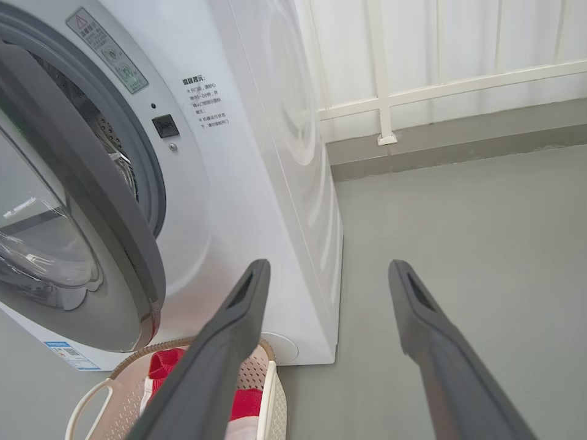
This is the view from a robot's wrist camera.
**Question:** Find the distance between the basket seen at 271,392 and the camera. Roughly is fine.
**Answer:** Close to 15in.

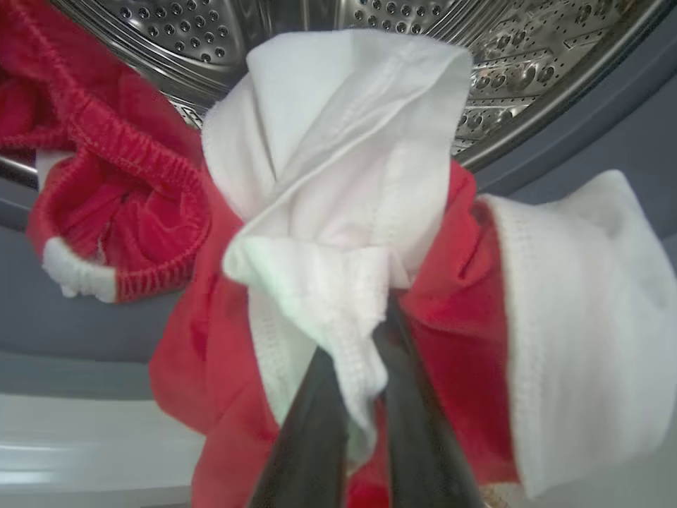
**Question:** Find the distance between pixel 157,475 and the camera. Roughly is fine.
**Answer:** Close to 7in.

